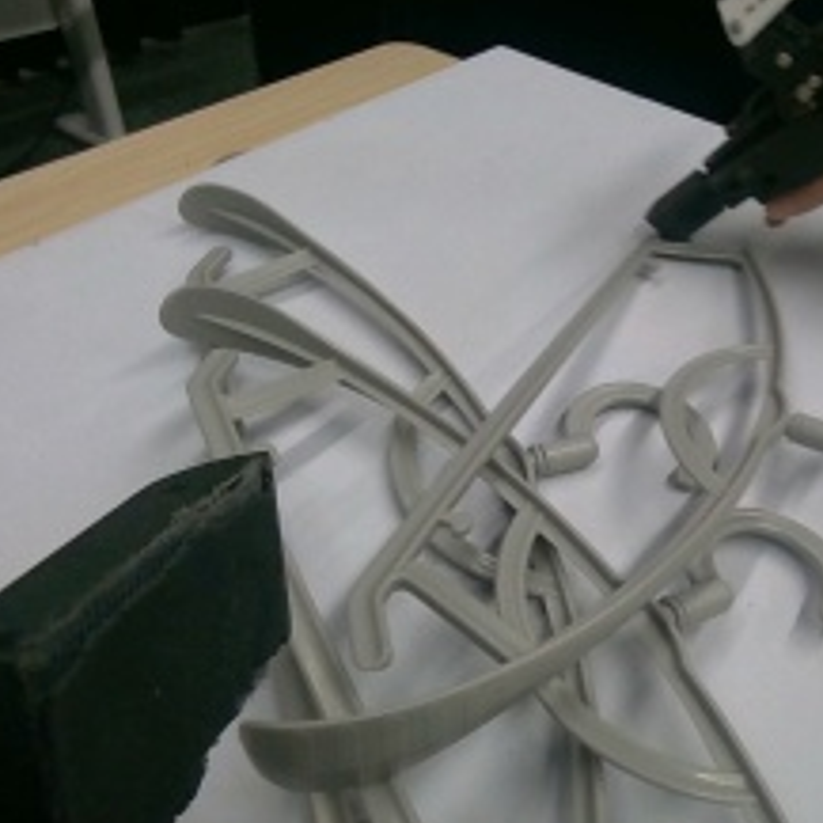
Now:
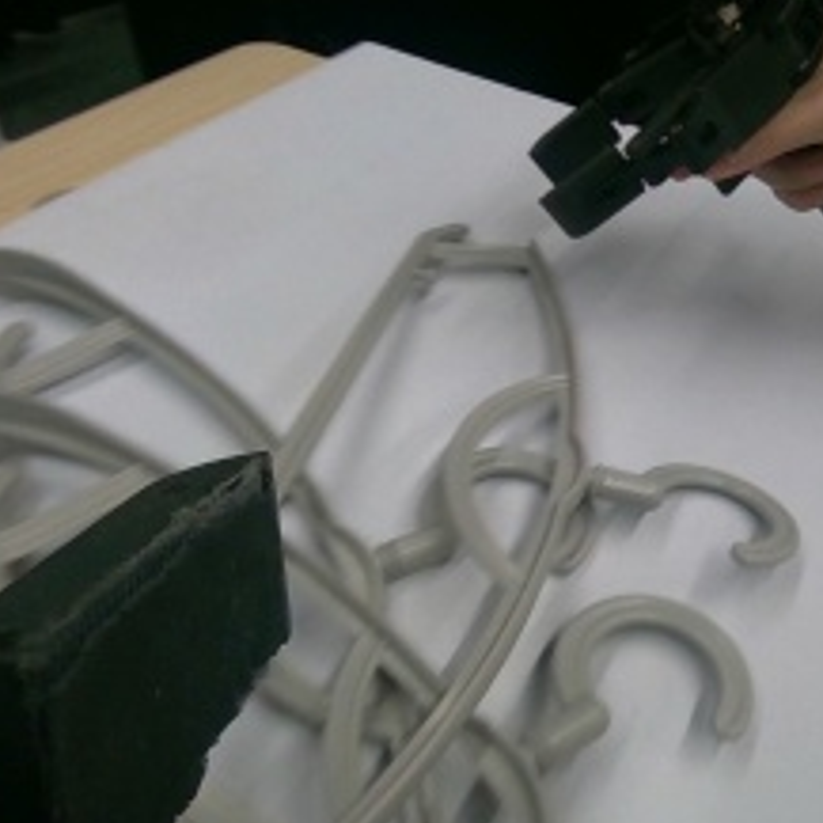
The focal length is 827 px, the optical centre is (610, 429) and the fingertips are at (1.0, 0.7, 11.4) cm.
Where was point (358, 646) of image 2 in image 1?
[519, 517]
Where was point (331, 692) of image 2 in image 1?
[498, 551]
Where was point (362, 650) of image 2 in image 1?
[523, 520]
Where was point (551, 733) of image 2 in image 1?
[688, 602]
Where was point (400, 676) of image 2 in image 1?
[555, 542]
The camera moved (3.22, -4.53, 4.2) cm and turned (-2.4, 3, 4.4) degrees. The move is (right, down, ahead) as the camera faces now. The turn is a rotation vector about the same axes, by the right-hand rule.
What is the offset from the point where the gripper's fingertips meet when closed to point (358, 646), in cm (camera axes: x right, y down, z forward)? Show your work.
Same point in image 1: (519, 517)
Lens distortion: small
Without the rotation = (519, 517) rotated by (2.4, -3, -4.4) degrees = (481, 491)
Parallax in y = 491 − 646 = -155 px
Pixels from centre = 491 − 429 = 62 px
Depth = (focal length × move down − pixels from centre × move ahead) / parallax = (827 × (-4.53) − 62 × 4.2) / (-155) = (-3746.31 − 260.4) / (-155) = -4006.71 / (-155) = 25.8 cm
Right of the camera = (x − centre x) × depth / focal length = (358 − 610) × 25.8 / 827 = -7.9 cm
Down from the camera = (y − centre y) × depth / focal length = (646 − 429) × 25.8 / 827 = 6.8 cm
From the fingertips = (right, down, depth) − fingertips = (-7.9, 6.8, 25.8) − (1.0, 0.7, 11.4) = (-8.9, 6.1, 14.4) cm
Would the fingertips close on that exact spot? no
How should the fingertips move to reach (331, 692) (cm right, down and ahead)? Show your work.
Same point in image 1: (498, 551)
Lens distortion: small
Without the rotation = (498, 551) rotated by (2.4, -3, -4.4) degrees = (463, 527)
Parallax in y = 527 − 692 = -165 px
Pixels from centre = 527 − 429 = 98 px
Depth = (focal length × move down − pixels from centre × move ahead) / parallax = (827 × (-4.53) − 98 × 4.2) / (-165) = (-3746.31 − 411.6) / (-165) = -4157.91 / (-165) = 25.2 cm
Right of the camera = (x − centre x) × depth / focal length = (331 − 610) × 25.2 / 827 = -8.5 cm
Down from the camera = (y − centre y) × depth / focal length = (692 − 429) × 25.2 / 827 = 8.0 cm
From the fingertips = (right, down, depth) − fingertips = (-8.5, 8.0, 25.2) − (1.0, 0.7, 11.4) = (-9.5, 7.3, 13.8) cm
Would the fingertips close on that exact spot? no
